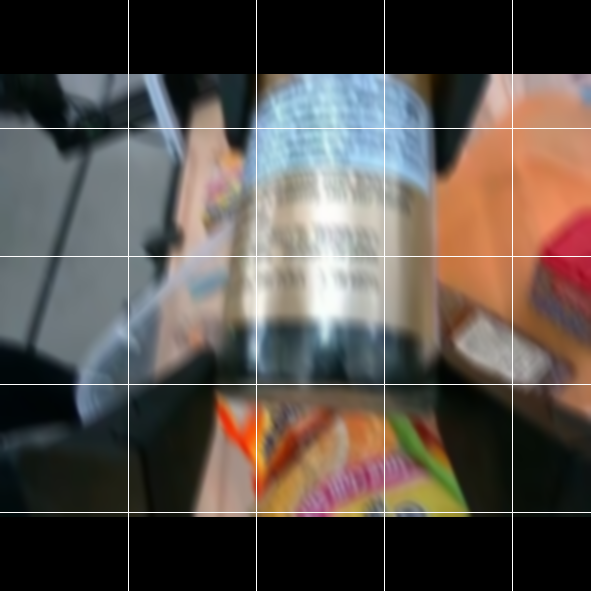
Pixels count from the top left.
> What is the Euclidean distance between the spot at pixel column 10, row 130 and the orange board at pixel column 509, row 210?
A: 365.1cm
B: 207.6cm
A
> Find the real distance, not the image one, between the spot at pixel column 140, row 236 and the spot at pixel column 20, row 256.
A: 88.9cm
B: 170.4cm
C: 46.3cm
A
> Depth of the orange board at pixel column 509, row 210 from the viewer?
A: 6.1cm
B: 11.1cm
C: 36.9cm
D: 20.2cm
C
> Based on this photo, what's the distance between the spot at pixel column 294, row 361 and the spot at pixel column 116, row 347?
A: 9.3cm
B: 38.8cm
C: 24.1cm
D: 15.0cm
C
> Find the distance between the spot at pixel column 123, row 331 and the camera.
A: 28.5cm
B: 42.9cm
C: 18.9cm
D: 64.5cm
A
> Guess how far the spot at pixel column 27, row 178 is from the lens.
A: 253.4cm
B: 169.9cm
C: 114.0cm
A
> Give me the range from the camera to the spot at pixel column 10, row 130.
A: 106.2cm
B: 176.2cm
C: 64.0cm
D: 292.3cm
D
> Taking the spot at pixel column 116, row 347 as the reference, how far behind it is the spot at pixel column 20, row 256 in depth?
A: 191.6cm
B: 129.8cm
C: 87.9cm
A
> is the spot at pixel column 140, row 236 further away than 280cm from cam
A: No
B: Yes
A
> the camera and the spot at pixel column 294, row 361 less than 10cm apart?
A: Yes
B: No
A
